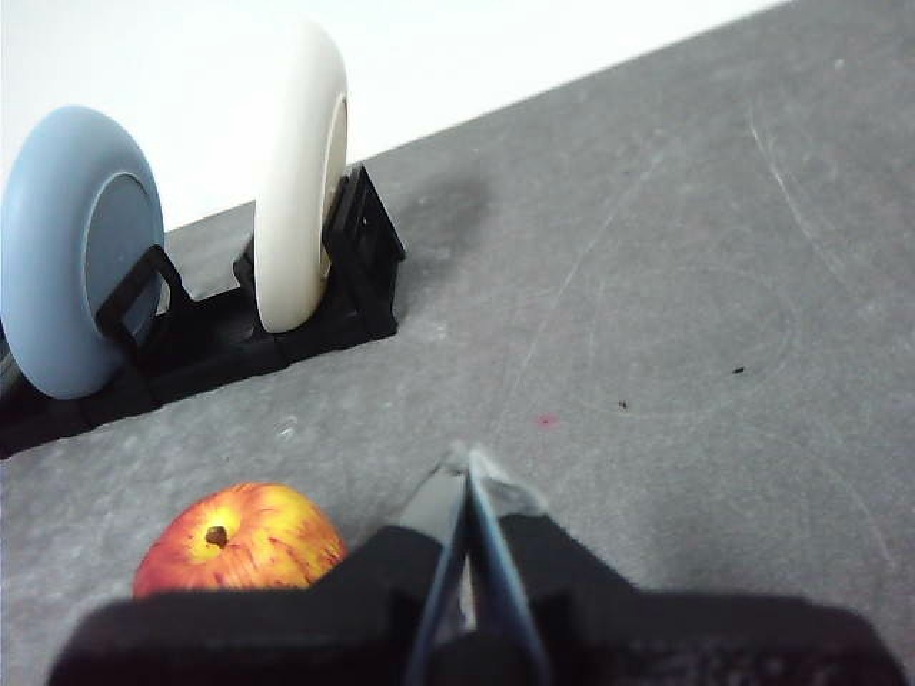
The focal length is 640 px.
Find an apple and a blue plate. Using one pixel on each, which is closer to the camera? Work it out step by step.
Apple: at (252, 535), depth ≈ 22.2 cm
Blue plate: at (80, 200), depth ≈ 39.0 cm
Depths: 22.2 < 39.0
Closer: apple
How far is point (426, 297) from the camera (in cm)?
44.9
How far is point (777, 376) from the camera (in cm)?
28.2
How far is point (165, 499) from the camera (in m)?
0.369
